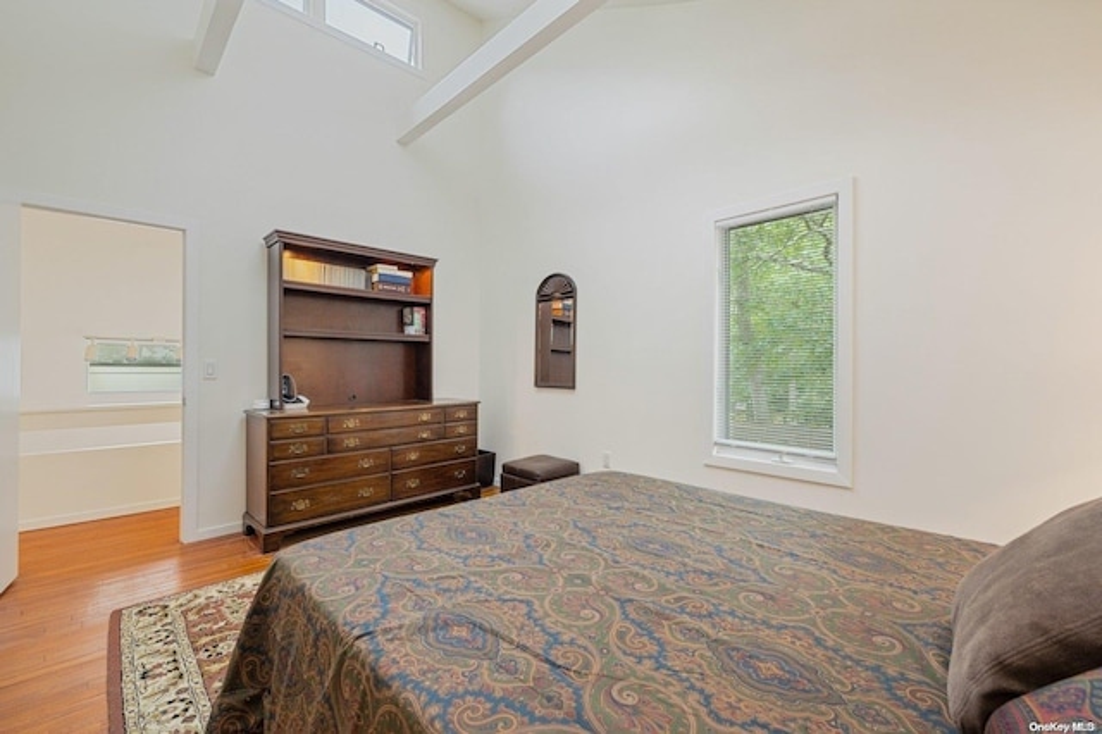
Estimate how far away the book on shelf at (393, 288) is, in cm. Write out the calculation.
Edge pixels: (370, 285), (412, 288)
Actual size ~ 34.7 cm
Size in the image = sqrt((412 - 370)**2 + (288 - 285)**2) = 42 px
Focal length ~ 480 px
Distance from the camera = focal length * actual size / size in the image = 480 * 34.7 / 42 = 396.6 cm
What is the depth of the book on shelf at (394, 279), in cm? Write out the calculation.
Edge pixels: (371, 277), (412, 281)
Actual size ~ 33.6 cm
Size in the image = sqrt((412 - 371)**2 + (281 - 277)**2) = 41 px
Distance from the camera = focal length * actual size / size in the image = 480 * 33.6 / 41 = 393.4 cm
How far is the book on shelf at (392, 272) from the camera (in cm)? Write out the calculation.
Edge pixels: (366, 268), (413, 272)
Actual size ~ 37.9 cm
Size in the image = sqrt((413 - 366)**2 + (272 - 268)**2) = 47 px
Distance from the camera = focal length * actual size / size in the image = 480 * 37.9 / 47 = 387.1 cm
